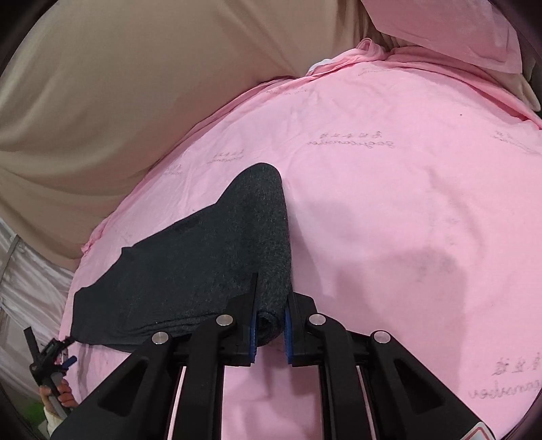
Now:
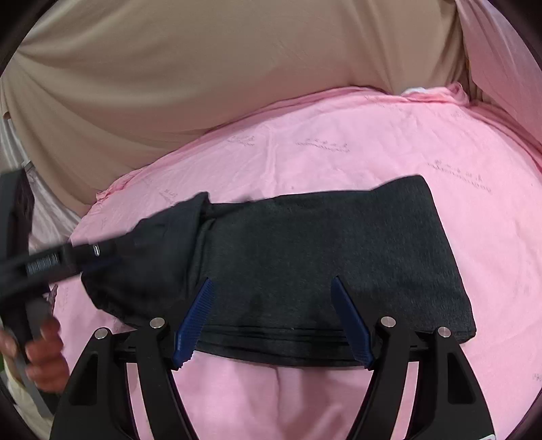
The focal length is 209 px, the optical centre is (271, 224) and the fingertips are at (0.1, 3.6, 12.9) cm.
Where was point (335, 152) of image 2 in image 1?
[232, 162]
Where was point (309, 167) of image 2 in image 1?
[210, 184]
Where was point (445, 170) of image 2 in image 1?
[330, 142]
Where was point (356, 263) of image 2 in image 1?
[208, 261]
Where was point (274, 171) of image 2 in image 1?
[187, 197]
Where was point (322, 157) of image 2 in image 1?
[221, 171]
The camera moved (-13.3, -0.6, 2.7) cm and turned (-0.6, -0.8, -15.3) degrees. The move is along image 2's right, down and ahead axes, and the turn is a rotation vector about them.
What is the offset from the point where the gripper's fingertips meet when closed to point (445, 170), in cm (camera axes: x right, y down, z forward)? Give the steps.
Match in image 1: (330, 142)
Lens distortion: too large to triangulate
Depth ≈ 19.7 cm
Right of the camera ≈ 23.1 cm
Down from the camera ≈ -7.2 cm
Offset = (right, down, depth) - fingertips = (23.1, -7.2, 19.7) - (0.1, 3.6, 12.9) = (23.0, -10.8, 6.8) cm
If I closed now, would that point be between the fingertips? no
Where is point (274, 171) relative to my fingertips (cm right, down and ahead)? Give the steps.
Match in image 1: (187, 197)
Lens distortion: too large to triangulate
Depth ≈ 32.9 cm
Right of the camera ≈ 0.6 cm
Down from the camera ≈ -8.5 cm
Offset = (right, down, depth) - fingertips = (0.6, -8.5, 32.9) - (0.1, 3.6, 12.9) = (0.5, -12.1, 20.0) cm
If I closed now, would that point be between the fingertips? no
